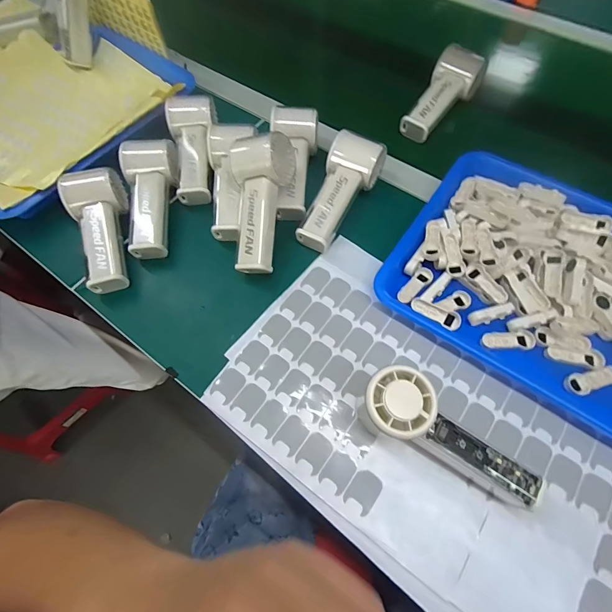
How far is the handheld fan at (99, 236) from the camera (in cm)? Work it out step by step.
Edges: (84, 170), (121, 290)
Physical size ≈ 14.6 cm
Apparent size = √((121 − 84)² + (290 − 170)²) = 126 px
Focal length ≈ 350 px
Distance from the camera = focal length × physical size / apparent size = 350 × 14.6 / 126 = 40.6 cm
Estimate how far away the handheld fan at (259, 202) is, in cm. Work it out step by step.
Edges: (260, 134), (268, 273)
Physical size ≈ 15.3 cm
Apparent size = √((268 − 260)² + (273 − 134)²) = 139 px
Distance from the camera = focal length × physical size / apparent size = 350 × 15.3 / 139 = 38.5 cm
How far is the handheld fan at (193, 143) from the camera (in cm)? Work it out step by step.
Edges: (187, 95), (202, 204)
Physical size ≈ 14.3 cm
Apparent size = √((202 − 187)² + (204 − 95)²) = 110 px
Distance from the camera = focal length × physical size / apparent size = 350 × 14.3 / 110 = 45.5 cm
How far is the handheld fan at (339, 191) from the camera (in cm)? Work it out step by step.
Edges: (365, 138), (318, 252)
Physical size ≈ 15.1 cm
Apparent size = √((365 − 318)² + (252 − 138)²) = 123 px
Distance from the camera = focal length × physical size / apparent size = 350 × 15.1 / 123 = 43.0 cm
